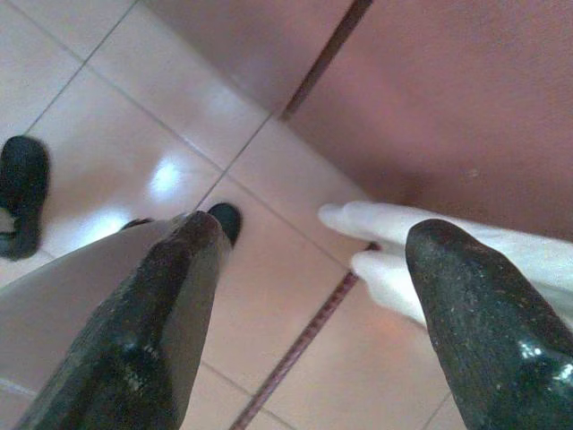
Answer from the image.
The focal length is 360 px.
The camera depth at the surface at (303, 189) is 67.1 cm.
Comparing the surface at (176, 36) and the surface at (440, 73), the more distant object is the surface at (176, 36).
The image puts the surface at (284, 186) at a depth of 66.7 cm.
In camera coordinates, the surface at (337, 298) has a depth of 69.8 cm.
Ranking the surface at (308, 209) and the surface at (483, 296) by depth, the farther comes out as the surface at (308, 209).
